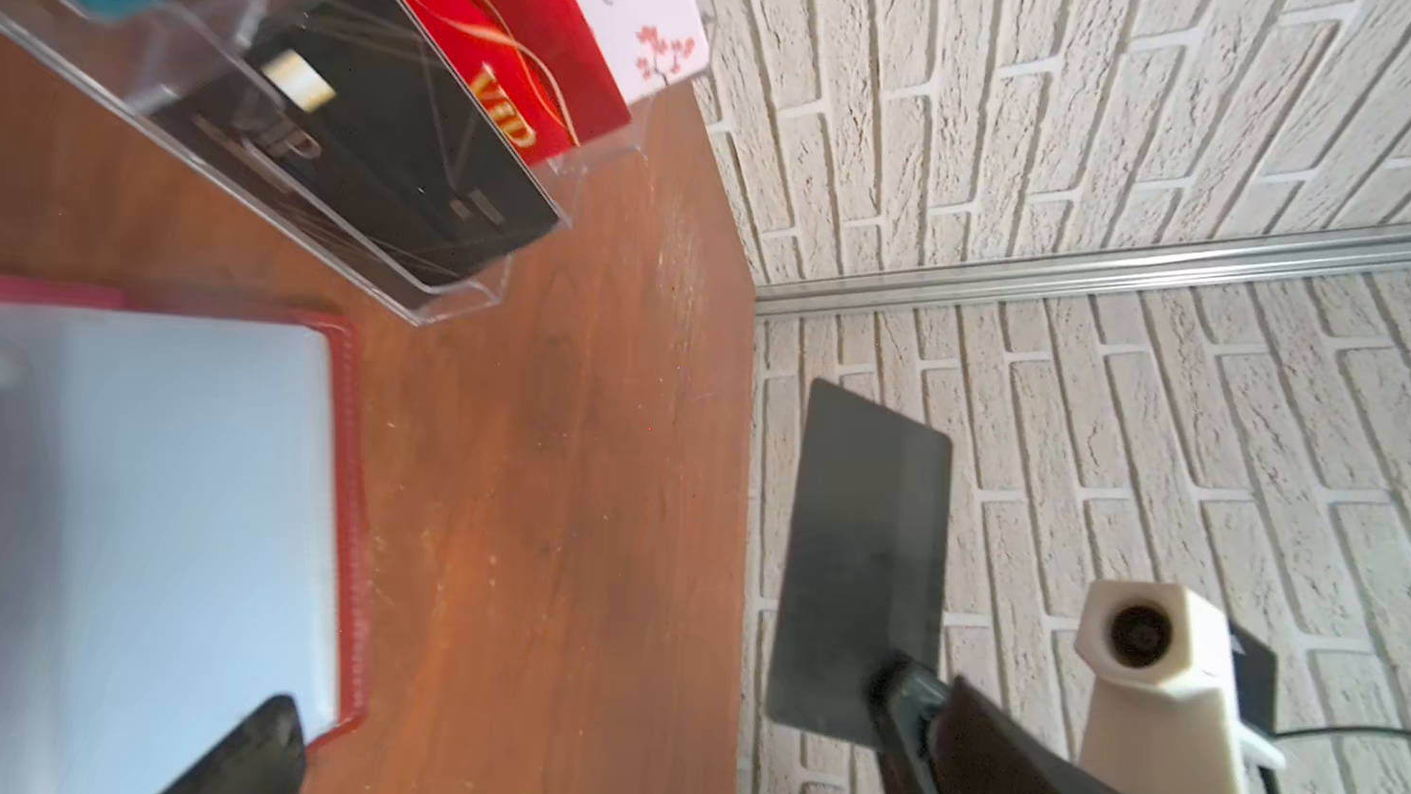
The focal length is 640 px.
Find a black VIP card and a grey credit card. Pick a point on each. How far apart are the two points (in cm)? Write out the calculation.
Black VIP card: pixel (369, 136), depth ≈ 15.3 cm
Grey credit card: pixel (866, 532), depth ≈ 17.2 cm
Offset in the image plane ≈ 15.6 cm
Depth offset = 17.2 − 15.3 = 1.9 cm
Total distance = √(offset in the image plane² + depth offset²) = √(15.6² + 1.9²) = 15.7 cm
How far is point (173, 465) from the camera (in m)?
0.130
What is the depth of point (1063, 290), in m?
0.745
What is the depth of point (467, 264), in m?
0.200
